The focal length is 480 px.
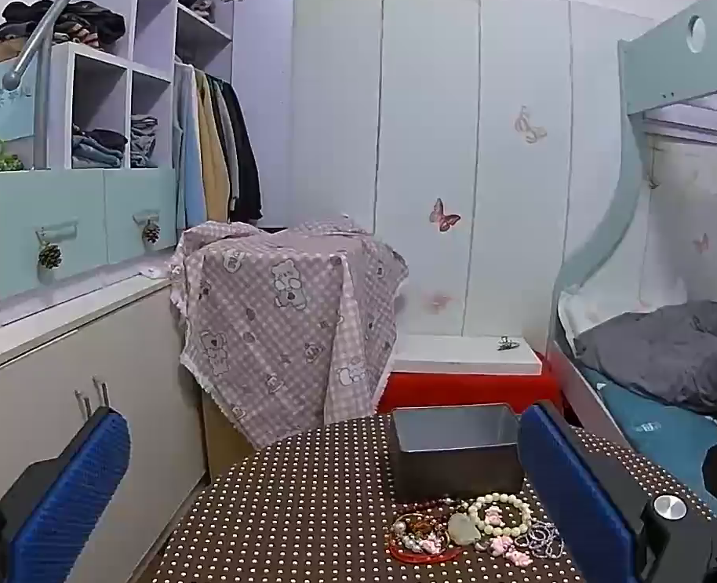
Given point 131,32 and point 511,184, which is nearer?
point 131,32

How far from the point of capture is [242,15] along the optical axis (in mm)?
1685

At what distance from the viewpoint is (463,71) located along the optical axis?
1.756m

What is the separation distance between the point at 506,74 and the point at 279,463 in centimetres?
174.6

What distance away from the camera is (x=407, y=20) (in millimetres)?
1728

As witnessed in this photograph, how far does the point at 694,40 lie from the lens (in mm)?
1093

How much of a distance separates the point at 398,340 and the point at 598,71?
4.609ft

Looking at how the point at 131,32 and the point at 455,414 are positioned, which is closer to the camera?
the point at 455,414

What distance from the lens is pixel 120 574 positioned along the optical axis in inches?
36.68

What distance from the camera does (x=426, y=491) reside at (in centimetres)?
46.9

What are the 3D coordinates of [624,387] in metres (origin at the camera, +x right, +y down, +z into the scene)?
(0.843, 0.306, 1.351)

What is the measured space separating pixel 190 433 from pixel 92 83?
1.042 metres

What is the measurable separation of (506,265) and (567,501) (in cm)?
191.7

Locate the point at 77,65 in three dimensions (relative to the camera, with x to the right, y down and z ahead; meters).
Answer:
(-0.663, -0.537, 0.922)

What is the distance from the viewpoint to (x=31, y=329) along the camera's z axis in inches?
29.15

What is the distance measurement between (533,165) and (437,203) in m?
0.428

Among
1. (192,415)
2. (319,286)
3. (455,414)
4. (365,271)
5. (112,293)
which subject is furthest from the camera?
(365,271)

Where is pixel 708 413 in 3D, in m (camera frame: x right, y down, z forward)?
(1.037, 0.366, 1.123)

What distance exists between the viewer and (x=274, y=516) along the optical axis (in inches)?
17.37

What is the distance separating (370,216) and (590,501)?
187.5 cm

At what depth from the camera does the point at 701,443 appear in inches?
38.88

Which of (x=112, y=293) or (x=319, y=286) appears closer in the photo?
(x=112, y=293)

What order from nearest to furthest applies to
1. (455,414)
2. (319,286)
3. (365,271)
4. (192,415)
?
1. (455,414)
2. (319,286)
3. (192,415)
4. (365,271)
